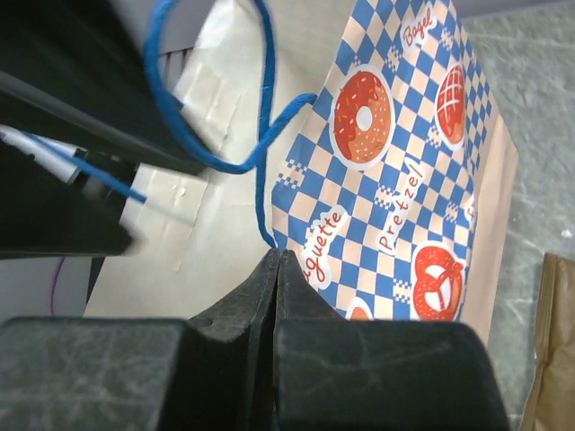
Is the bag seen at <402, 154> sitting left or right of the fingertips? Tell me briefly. right
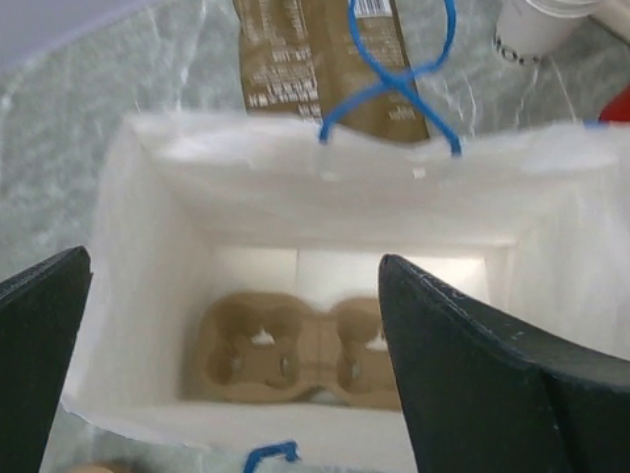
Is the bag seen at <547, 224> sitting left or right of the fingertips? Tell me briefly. right
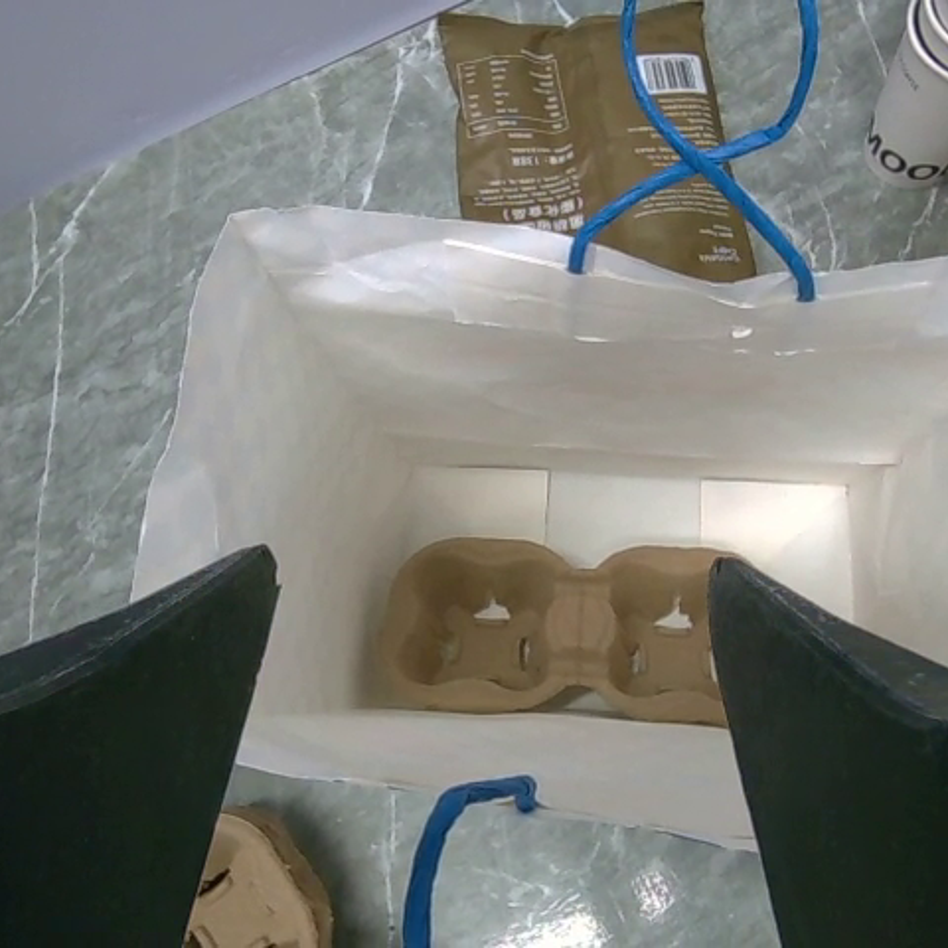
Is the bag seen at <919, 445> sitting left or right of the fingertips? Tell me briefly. right
